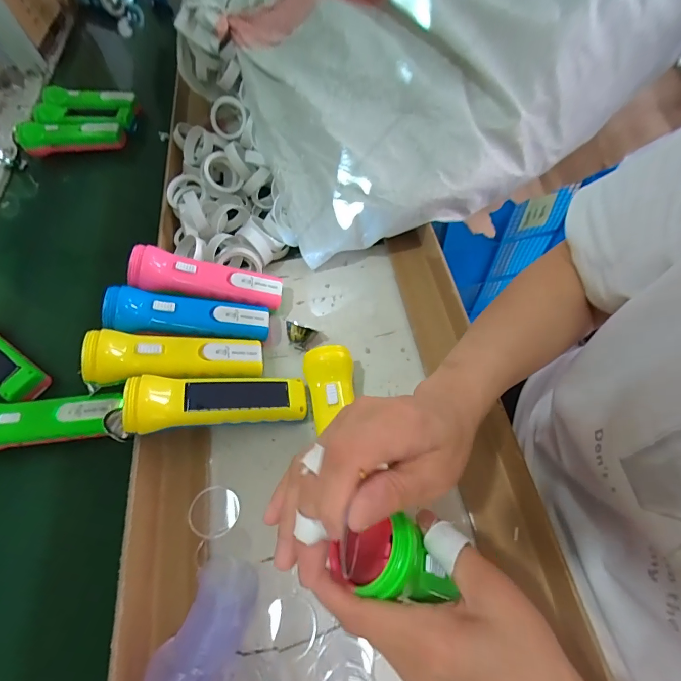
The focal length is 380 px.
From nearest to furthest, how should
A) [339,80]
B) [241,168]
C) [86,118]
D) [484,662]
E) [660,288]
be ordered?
[484,662] < [660,288] < [339,80] < [241,168] < [86,118]

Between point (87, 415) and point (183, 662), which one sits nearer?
point (183, 662)

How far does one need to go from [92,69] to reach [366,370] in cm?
119.3

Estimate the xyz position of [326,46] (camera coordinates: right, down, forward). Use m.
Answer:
(-0.016, -0.355, 0.456)

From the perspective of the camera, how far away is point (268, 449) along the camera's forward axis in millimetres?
379

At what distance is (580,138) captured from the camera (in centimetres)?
49.9

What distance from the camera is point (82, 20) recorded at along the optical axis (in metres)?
1.049

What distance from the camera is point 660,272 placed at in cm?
22.4

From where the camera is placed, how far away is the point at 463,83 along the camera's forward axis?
431 millimetres

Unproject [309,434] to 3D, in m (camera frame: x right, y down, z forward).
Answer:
(-0.031, 0.095, 0.383)

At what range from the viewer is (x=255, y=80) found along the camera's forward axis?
486mm

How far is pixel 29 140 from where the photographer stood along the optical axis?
664 millimetres

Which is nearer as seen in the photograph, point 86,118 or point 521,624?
point 521,624

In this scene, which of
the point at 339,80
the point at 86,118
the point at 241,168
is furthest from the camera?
the point at 86,118

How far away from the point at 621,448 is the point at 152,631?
366 mm

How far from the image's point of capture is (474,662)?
0.174 m

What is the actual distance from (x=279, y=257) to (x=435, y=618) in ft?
1.382

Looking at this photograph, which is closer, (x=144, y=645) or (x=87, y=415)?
(x=144, y=645)

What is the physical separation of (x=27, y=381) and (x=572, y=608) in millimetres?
560

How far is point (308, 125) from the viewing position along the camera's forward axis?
0.445m

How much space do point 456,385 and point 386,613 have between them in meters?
0.132

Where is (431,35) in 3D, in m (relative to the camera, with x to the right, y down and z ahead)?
(0.104, -0.346, 0.424)

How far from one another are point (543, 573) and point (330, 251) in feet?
1.246
